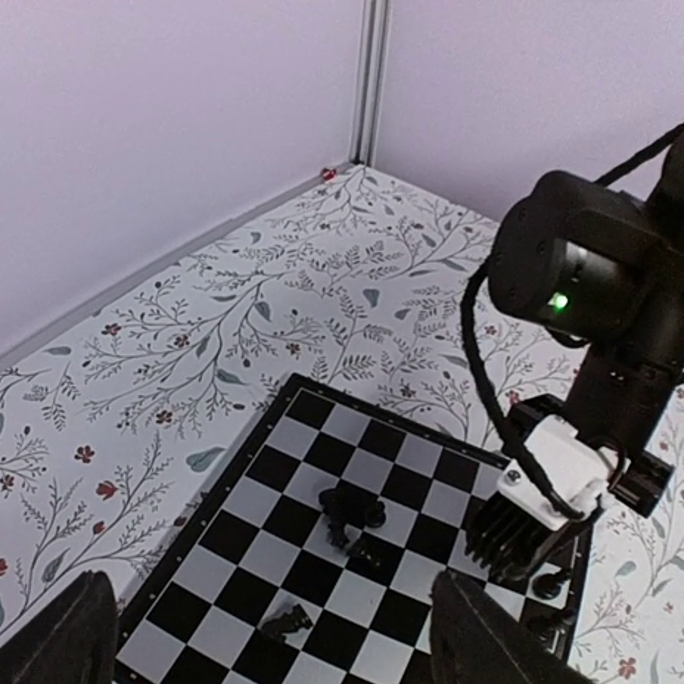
What planar nudge makes the fingers point straight at the black pawn near 549,583?
Answer:
Shift it 7.5 in to the right and 7.2 in down.
Give the horizontal offset in the image from the fingertips to the chessboard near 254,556.
Answer:
For the chessboard: 0.5 in to the left.
What's the forward offset of the black pawn near 549,583 from the fingertips along the tool axis?
Answer:
5.0 in ahead.
how much further does the gripper need to advance to be level with the chessboard
Answer:
It's 6.4 in.
